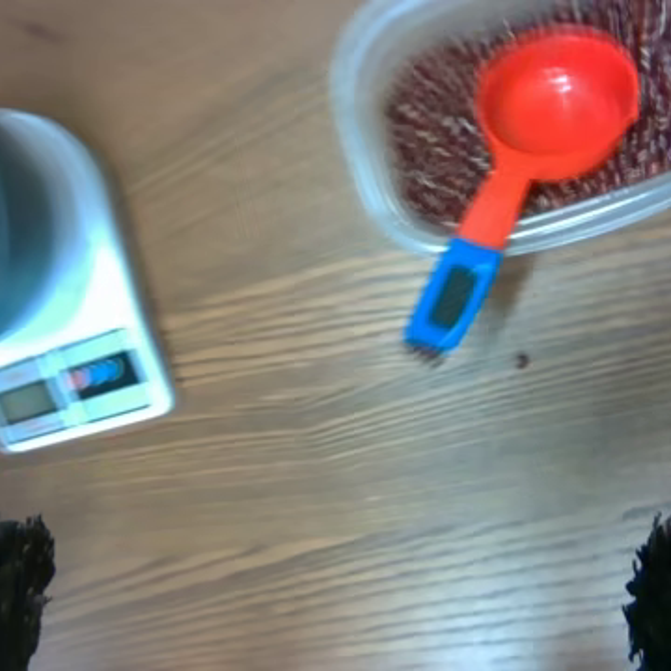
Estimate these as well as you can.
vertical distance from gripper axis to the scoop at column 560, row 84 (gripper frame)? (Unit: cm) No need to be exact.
6 cm up

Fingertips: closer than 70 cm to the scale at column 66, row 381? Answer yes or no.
yes

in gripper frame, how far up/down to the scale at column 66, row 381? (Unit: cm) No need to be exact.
13 cm down

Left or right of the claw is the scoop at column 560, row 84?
right

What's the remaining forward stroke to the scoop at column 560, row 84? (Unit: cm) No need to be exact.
21 cm

